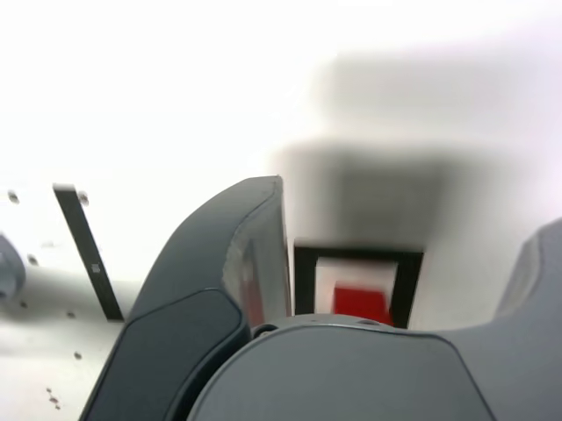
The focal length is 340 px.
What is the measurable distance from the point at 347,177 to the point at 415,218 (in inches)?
2.27

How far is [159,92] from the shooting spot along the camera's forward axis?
22.0 cm

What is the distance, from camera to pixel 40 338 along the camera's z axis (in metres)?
0.374

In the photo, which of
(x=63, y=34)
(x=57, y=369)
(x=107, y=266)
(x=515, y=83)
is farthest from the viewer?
(x=57, y=369)

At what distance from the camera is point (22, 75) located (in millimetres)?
227

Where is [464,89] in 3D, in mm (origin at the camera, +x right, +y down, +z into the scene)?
(106, -69, 195)

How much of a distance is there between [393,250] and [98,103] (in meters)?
0.232

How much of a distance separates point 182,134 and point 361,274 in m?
0.170

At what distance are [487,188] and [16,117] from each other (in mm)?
329

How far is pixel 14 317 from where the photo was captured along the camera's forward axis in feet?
1.185

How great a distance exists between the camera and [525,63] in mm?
184

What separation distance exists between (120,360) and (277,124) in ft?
0.590

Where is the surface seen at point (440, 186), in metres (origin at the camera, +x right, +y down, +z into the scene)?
(0.107, -0.016, 0.225)

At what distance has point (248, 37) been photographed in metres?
0.197

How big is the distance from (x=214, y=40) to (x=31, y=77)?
0.131 metres

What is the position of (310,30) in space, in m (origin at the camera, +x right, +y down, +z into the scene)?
(0.018, -0.101, 0.191)

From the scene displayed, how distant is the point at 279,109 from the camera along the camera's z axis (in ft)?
0.705

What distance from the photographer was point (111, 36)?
8.16 inches

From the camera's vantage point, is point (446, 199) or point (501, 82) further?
point (446, 199)

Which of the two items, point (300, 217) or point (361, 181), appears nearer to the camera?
point (361, 181)

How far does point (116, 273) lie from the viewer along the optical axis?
12.09 inches

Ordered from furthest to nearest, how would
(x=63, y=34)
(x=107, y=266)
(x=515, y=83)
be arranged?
(x=107, y=266)
(x=63, y=34)
(x=515, y=83)

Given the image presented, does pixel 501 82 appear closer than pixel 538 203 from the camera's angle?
Yes
